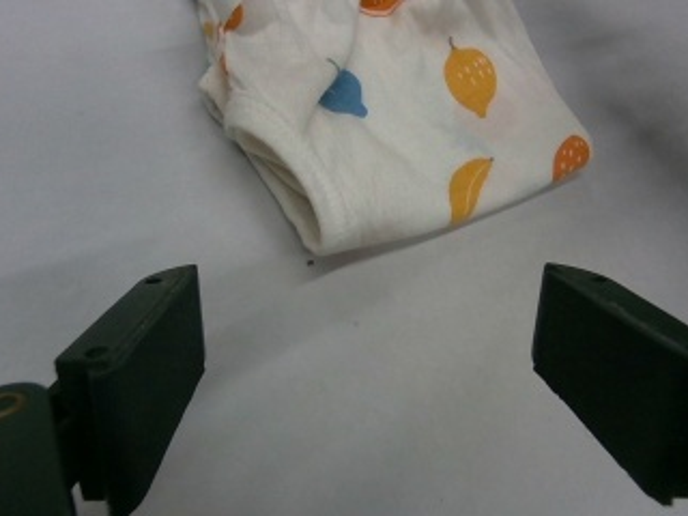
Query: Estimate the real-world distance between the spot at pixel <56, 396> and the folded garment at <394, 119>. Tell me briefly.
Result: Around 15cm, point to point.
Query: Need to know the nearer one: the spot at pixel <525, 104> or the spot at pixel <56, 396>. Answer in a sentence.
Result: I'd say the spot at pixel <56, 396>.
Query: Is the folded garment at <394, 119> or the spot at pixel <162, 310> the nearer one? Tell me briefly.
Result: Going with the spot at pixel <162, 310>.
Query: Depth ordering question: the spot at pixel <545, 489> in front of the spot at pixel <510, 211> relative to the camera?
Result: yes
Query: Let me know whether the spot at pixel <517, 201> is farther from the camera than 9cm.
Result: yes
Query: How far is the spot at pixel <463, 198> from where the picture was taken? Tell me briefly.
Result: 18cm from the camera.
